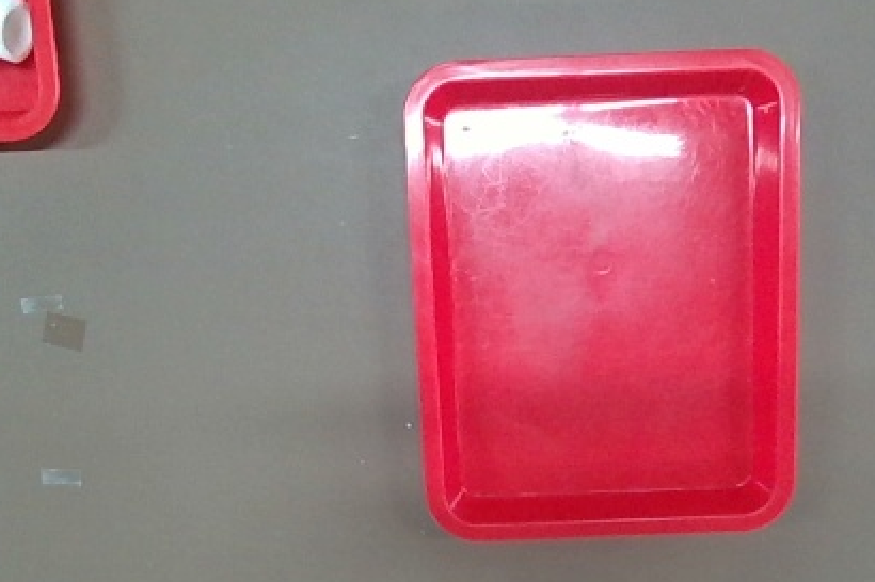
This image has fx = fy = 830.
The plain red tray measures 0.27 meters across.
The plain red tray is at a depth of 0.60 meters.
